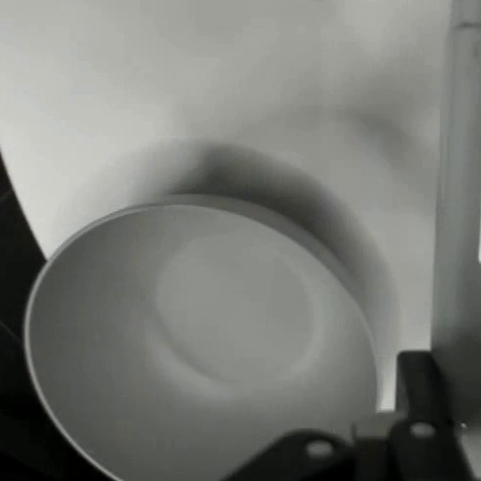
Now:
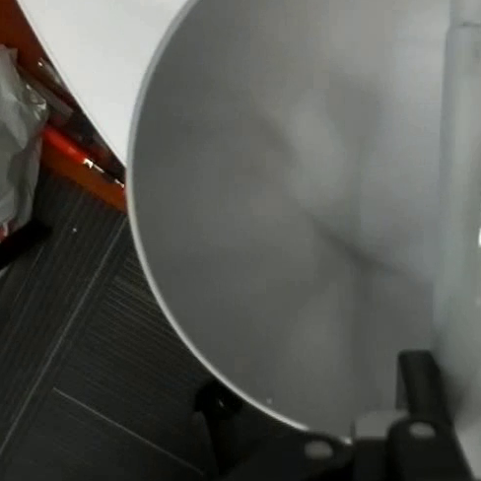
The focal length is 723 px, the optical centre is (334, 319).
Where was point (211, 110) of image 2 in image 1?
[93, 262]
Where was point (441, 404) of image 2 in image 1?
on the gripper
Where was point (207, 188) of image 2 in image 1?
[79, 302]
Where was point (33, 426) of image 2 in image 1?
out of view
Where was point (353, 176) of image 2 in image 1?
[190, 305]
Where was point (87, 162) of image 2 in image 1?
hidden
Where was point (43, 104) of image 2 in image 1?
hidden
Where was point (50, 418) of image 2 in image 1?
out of view
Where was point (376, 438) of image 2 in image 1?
on the gripper
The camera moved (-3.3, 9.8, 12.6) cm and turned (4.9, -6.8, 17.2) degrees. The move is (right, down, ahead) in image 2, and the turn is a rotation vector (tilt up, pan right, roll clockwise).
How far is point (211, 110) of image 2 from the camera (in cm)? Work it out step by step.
Match in image 1: (93, 262)
Lens distortion: small
Corrected for the turn = (93, 262) rotated by (-4.9, 6.8, -17.2) degrees = (187, 383)
Disparity in y = 383 - 110 = 273 px
Pixels from centre = 383 - 319 = 64 px
Depth = (focal length × move down - pixels from centre × move ahead) / disparity = (723 × 9.8 - 64 × 12.6) / 273 = (7085.4 - 806.4) / 273 = 6279 / 273 = 23.0 cm
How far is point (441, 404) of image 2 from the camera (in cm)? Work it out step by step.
Match in image 1: it moves with the camera, so can't triangulate
Estimated depth ≈ 14.2 cm
